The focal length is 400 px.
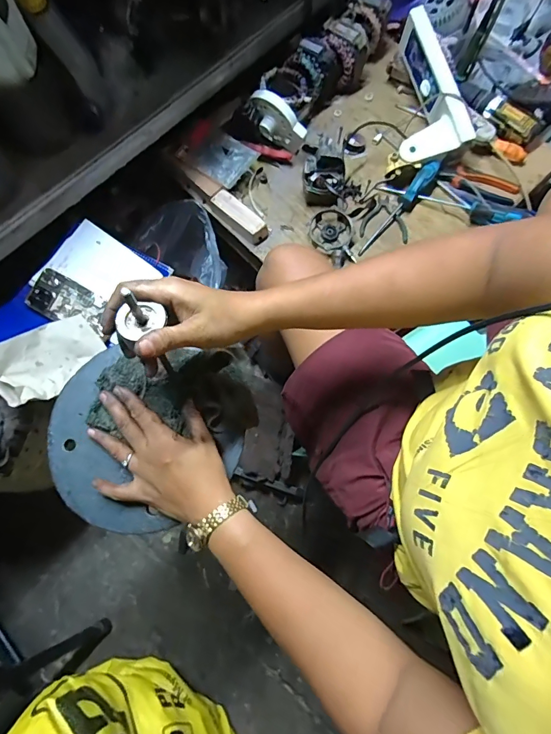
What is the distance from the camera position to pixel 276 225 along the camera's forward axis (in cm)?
82.6

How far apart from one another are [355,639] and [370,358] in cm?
28.6

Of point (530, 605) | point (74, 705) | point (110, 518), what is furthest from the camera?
point (74, 705)

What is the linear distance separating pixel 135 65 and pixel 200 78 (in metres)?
0.137

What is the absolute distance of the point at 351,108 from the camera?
0.925 metres

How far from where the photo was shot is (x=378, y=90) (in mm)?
936

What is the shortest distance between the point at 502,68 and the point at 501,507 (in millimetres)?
1257

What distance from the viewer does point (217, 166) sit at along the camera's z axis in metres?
0.804

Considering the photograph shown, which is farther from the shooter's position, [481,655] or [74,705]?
[74,705]

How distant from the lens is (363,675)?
12.53 inches

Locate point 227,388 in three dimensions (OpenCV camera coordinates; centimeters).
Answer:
(-5.6, 2.3, 45.9)

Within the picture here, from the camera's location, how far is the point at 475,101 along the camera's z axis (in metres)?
0.891

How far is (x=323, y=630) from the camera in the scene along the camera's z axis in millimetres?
339

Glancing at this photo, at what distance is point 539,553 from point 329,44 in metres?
1.004

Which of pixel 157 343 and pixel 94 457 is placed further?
pixel 94 457

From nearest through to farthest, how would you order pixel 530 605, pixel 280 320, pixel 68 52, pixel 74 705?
1. pixel 530 605
2. pixel 280 320
3. pixel 74 705
4. pixel 68 52

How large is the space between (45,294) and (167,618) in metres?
0.743

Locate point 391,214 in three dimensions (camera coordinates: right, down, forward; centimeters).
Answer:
(23.7, -31.7, 82.7)

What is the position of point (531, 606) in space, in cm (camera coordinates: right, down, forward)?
(11.8, 11.0, 19.2)

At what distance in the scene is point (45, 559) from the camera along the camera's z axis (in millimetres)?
934

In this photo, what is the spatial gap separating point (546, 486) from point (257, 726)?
0.954m

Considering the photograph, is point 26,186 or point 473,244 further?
point 26,186

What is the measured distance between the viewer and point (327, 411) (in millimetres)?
516
